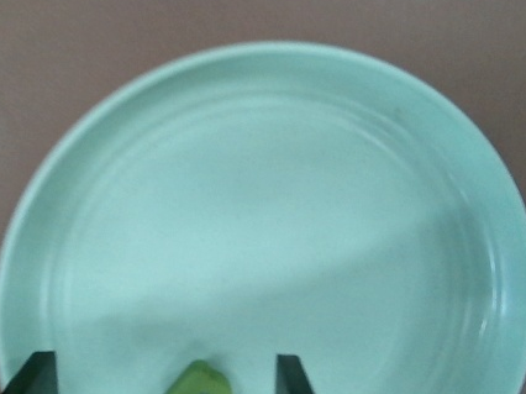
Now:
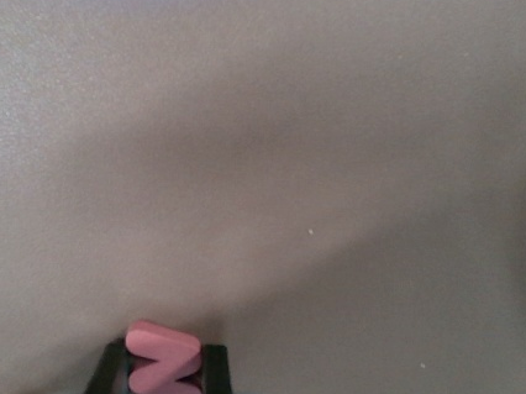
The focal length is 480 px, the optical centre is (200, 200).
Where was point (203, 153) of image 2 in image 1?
out of view
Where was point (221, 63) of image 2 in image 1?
out of view
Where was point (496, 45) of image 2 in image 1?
out of view
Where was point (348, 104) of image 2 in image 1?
out of view
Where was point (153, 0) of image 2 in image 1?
out of view
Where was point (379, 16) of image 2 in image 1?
out of view
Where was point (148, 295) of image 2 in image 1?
out of view
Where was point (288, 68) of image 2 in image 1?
out of view
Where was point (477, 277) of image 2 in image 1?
out of view
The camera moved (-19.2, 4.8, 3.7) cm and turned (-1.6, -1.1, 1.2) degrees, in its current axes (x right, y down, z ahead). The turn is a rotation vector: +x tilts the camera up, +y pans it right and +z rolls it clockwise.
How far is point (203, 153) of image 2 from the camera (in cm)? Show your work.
In image 1: out of view, so can't triangulate
Depth ≈ 14.9 cm
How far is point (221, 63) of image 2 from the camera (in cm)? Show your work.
In image 1: out of view, so can't triangulate
Depth ≈ 14.5 cm
